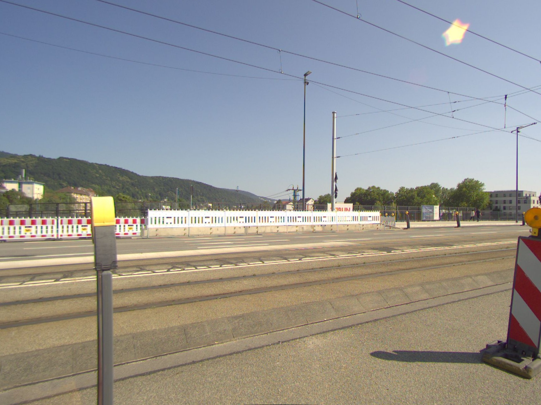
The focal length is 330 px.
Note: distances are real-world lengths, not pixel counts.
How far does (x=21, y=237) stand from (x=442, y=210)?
43834 mm

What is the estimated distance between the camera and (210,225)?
64.0ft

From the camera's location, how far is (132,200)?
2565 centimetres

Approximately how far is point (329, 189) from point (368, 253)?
2022 centimetres

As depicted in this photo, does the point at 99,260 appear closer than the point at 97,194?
No

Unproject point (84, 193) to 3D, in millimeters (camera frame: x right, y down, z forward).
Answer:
(-707, -31, 1291)

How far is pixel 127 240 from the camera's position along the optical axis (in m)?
15.2

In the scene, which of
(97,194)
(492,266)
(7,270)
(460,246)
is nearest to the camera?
(97,194)

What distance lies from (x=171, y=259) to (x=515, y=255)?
22.4 feet

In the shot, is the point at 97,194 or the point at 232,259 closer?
the point at 97,194

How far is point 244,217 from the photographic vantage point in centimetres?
2070

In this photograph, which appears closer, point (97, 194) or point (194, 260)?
point (97, 194)

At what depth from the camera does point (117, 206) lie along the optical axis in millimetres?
25037

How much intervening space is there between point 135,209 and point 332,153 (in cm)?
1663

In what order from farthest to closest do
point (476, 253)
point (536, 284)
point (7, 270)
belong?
point (476, 253), point (7, 270), point (536, 284)

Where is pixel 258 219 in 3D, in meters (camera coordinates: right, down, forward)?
(-0.74, 1.05, 21.26)

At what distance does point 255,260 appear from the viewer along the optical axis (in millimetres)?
7692

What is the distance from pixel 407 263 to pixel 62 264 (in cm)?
774

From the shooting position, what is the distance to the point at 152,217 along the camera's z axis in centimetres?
1812

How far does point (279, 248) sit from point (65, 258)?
5.55 m

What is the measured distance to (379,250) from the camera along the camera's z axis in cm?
953

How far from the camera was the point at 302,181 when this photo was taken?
90.1 feet

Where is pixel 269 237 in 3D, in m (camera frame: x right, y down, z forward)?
(-0.04, 1.66, 16.69)
